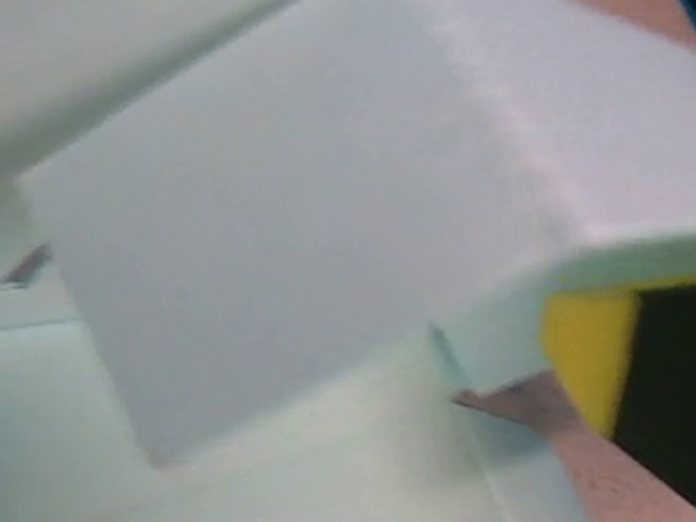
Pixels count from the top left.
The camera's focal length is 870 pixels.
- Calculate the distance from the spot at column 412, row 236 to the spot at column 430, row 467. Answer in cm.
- 17 centimeters
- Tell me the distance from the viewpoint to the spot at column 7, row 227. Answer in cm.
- 13 centimeters
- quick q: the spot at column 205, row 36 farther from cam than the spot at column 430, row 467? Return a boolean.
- false
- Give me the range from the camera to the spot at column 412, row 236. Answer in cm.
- 8 centimeters
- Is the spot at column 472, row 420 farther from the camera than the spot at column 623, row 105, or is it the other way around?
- the spot at column 472, row 420
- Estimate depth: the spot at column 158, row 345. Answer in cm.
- 8 centimeters
